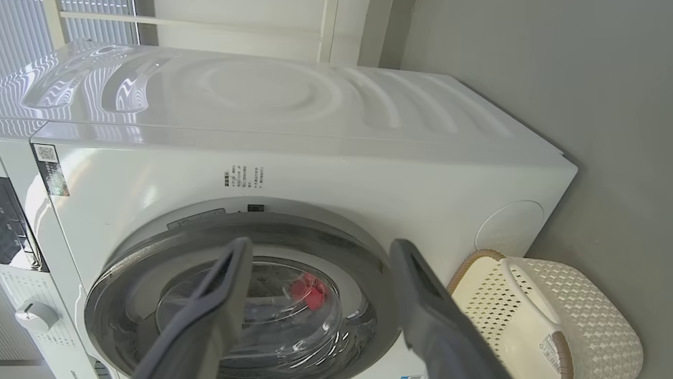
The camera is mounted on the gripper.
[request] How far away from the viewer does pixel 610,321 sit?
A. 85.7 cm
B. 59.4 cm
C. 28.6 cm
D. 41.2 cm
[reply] D.
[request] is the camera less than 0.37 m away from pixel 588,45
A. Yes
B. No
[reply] B.
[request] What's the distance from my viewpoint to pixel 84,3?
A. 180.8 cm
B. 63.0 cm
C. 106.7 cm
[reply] C.
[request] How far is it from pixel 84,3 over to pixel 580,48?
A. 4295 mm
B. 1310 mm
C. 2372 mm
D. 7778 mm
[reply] B.
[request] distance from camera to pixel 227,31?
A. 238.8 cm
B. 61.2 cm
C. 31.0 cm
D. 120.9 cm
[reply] D.
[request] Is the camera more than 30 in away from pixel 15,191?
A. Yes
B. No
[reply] B.
